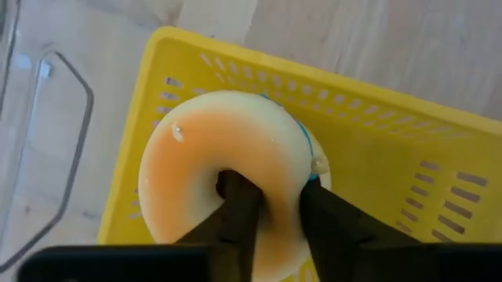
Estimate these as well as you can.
forward gap from fingertips along the gripper's axis to the yellow basket @ 408,157	34 millimeters.
left or right from the gripper to the yellow basket @ 408,157	Right.
camera range to the doughnut @ 223,157	94 millimeters.
